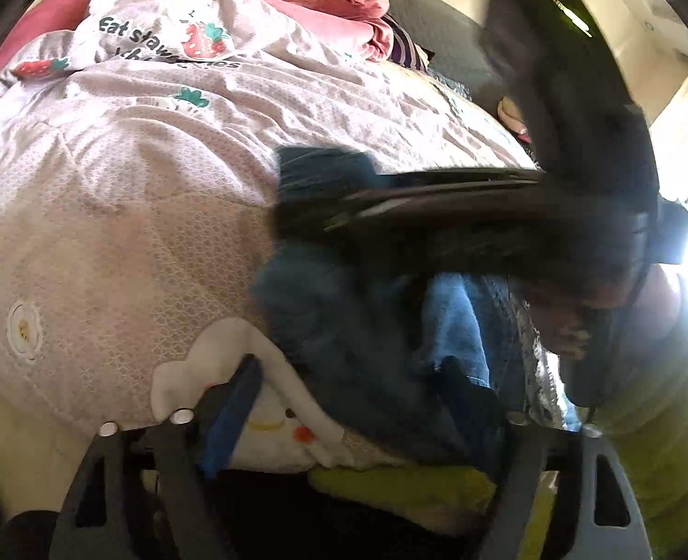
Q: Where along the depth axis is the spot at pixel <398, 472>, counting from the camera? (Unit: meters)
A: That's 0.108 meters.
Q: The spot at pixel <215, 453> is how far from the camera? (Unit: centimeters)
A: Approximately 6.5 centimeters.
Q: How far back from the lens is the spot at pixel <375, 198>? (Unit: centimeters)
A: About 8.3 centimeters.
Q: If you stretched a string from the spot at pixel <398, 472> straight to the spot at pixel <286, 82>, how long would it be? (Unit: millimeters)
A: They're about 387 millimeters apart.
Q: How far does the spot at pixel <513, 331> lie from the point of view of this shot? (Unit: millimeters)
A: Roughly 172 millimeters from the viewpoint.
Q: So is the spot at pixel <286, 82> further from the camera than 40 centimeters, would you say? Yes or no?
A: no
